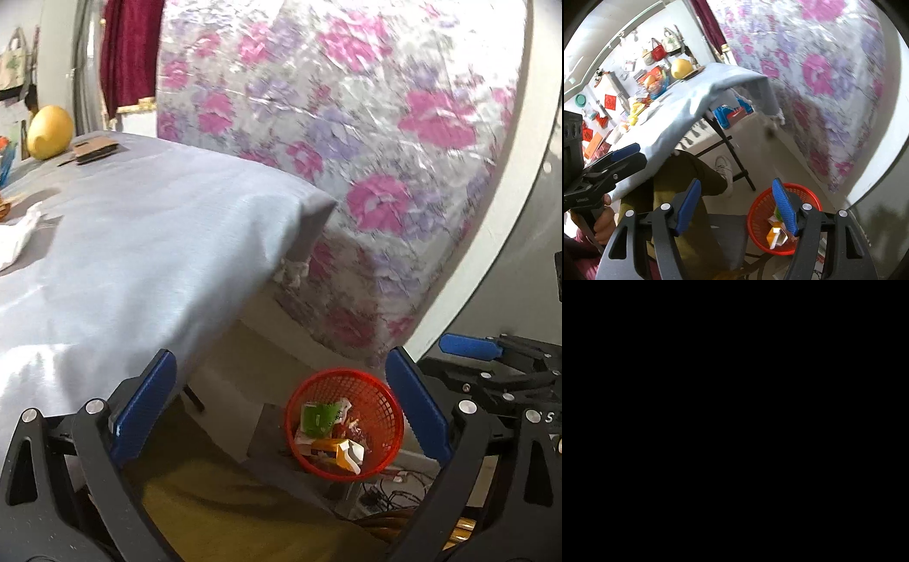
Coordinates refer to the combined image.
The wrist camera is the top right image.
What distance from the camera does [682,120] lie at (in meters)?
0.212

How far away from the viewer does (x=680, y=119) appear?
212mm

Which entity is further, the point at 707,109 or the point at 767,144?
the point at 767,144

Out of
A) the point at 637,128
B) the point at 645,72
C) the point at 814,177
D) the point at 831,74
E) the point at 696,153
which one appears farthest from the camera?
the point at 645,72

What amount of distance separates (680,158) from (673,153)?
2.5 cm

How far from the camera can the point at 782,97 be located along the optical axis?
47.8 centimetres

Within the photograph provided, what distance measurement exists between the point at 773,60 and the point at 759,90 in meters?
0.223

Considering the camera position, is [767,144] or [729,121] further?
[729,121]

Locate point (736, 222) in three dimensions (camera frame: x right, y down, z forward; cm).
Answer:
(-0.2, 23.5, 35.9)

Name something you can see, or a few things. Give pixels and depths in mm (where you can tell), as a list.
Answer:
- red mesh basket [758, 212]
- white shoe [724, 169]: 710 mm
- orange carton [776, 236]: 282 mm

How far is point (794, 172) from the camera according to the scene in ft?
2.629

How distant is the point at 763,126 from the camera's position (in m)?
1.194

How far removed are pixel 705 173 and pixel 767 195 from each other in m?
0.215

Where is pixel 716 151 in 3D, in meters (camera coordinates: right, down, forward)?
(-0.161, 0.043, 1.039)

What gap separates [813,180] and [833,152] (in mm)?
537

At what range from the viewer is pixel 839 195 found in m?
0.439

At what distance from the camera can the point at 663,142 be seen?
217 millimetres

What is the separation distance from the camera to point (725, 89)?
0.694 ft
